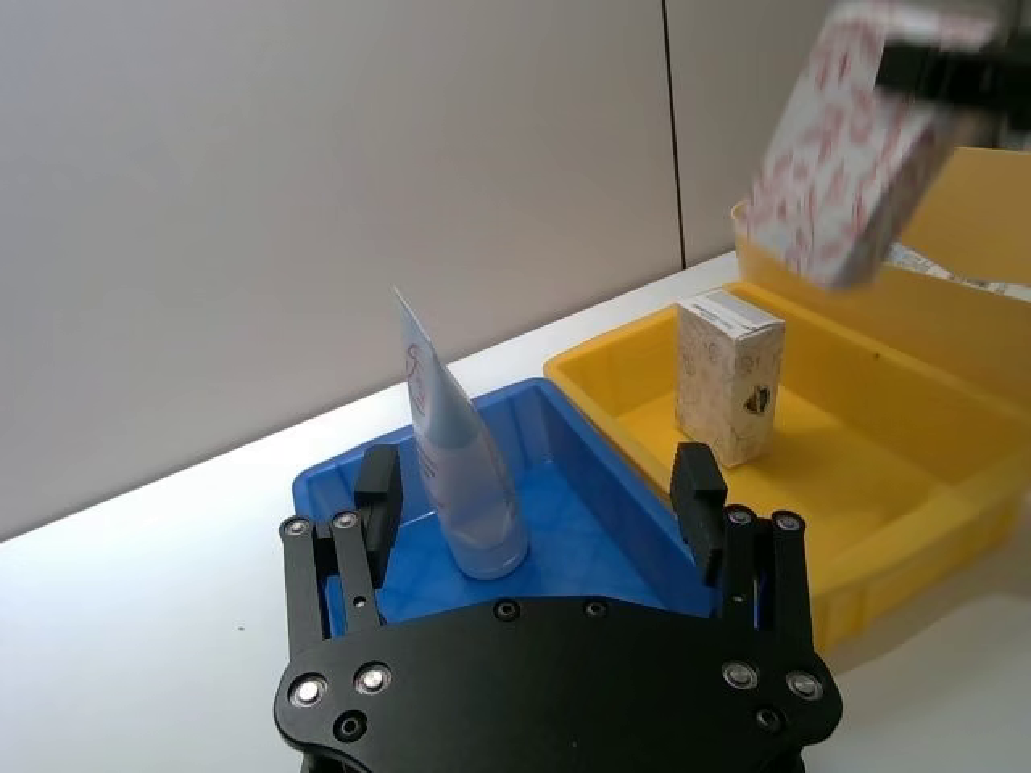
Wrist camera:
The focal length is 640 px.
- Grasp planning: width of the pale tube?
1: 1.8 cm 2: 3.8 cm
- 2
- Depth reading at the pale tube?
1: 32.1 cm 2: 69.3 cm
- 1
